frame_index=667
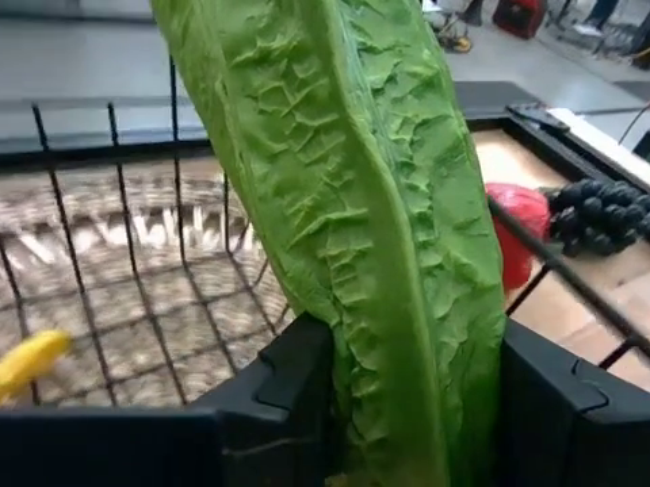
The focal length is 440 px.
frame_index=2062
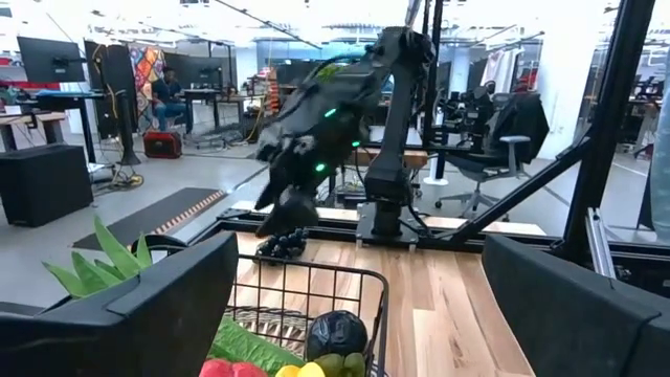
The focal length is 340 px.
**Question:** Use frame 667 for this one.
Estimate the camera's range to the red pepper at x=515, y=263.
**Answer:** Approx. 281 mm

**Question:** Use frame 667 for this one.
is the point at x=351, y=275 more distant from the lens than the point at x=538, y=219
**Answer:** No

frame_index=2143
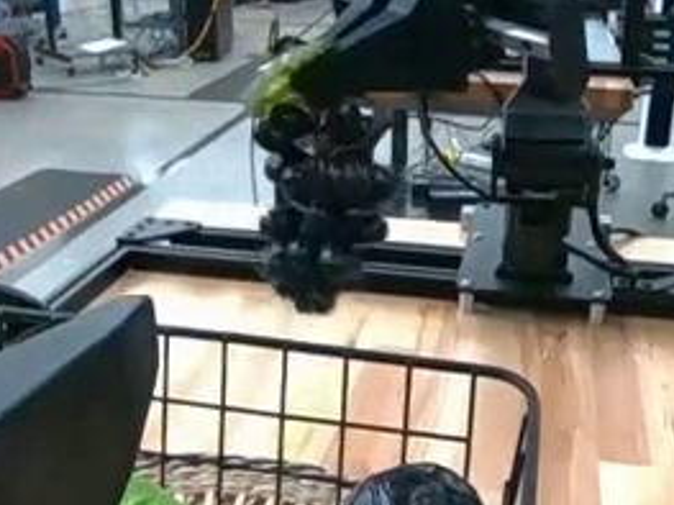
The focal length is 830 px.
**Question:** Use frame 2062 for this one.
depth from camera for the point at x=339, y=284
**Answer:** Approx. 572 mm

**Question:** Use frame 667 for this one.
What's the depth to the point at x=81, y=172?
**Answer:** Approx. 307 mm

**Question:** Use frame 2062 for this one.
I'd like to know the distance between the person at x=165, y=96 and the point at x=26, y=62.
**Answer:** Approx. 1848 mm

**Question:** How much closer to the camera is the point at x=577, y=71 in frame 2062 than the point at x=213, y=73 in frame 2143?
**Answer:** 1610 mm

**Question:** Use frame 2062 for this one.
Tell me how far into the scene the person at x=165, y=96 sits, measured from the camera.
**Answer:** Approx. 4953 mm

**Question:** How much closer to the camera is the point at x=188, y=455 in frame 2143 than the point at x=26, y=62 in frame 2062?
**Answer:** 2638 mm

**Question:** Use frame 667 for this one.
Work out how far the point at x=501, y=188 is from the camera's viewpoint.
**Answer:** Approx. 291 mm

